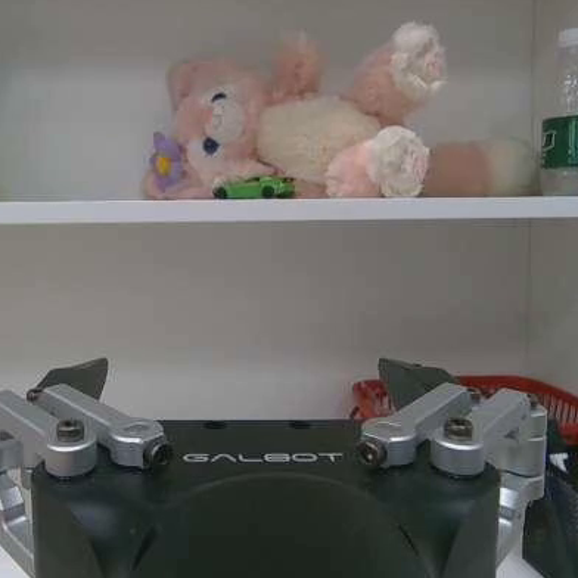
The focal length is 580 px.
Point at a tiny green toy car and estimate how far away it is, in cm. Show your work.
Position in the image: (260, 187)
Opposite edges: (216, 187), (294, 187)
Size in pixels = 294 - 216 = 78 px
Actual size ≈ 7.7 cm
Distance from the camera = focal length * actual size / size in pixels = 580 * 7.7 / 78 = 57.3 cm
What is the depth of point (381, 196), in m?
0.535
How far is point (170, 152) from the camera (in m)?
0.655
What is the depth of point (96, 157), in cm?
71.2
